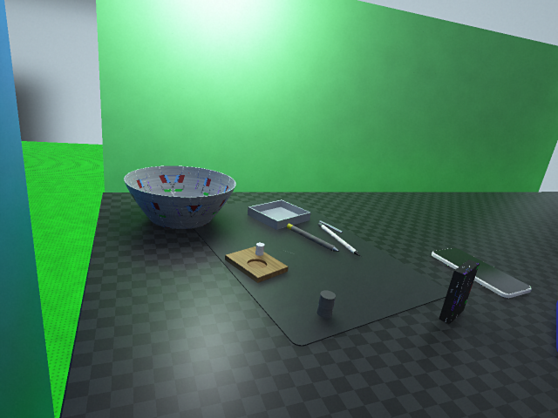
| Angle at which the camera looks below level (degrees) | 20 degrees |
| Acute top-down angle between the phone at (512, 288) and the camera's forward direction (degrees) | 29 degrees |
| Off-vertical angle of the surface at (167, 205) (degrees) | 25 degrees |
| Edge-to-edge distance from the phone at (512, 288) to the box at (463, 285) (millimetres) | 97 millimeters |
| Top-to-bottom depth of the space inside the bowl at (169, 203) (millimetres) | 73 millimeters |
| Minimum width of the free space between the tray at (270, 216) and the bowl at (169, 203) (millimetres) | 55 millimeters |
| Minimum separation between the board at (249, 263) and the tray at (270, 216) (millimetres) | 107 millimeters |
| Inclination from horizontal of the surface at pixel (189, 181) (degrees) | 61 degrees |
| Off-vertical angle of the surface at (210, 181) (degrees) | 27 degrees |
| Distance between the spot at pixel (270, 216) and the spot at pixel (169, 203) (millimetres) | 233 millimeters |
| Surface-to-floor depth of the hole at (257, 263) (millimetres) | 4 millimeters |
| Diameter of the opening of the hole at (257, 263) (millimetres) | 30 millimeters |
